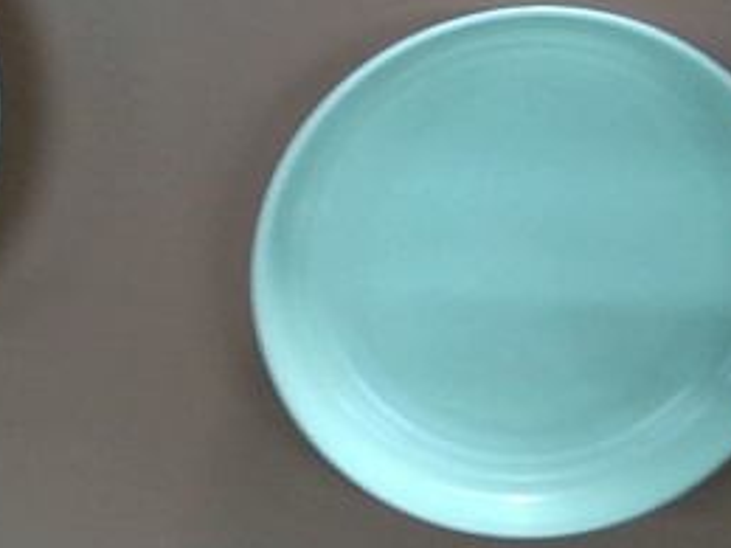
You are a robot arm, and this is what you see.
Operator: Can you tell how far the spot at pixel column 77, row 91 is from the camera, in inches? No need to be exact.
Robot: It's 15 inches away.
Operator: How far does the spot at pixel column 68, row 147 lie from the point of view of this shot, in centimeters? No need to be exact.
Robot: It's 40 centimeters away.
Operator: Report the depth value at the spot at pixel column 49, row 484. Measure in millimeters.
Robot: It's roughly 446 millimeters from the lens.
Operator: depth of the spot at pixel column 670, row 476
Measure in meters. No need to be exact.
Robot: Roughly 0.40 meters from the viewpoint.
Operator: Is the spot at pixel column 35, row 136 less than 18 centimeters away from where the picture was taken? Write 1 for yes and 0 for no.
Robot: 0
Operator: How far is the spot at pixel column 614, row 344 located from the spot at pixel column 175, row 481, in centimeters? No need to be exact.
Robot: Best guess: 18 centimeters.
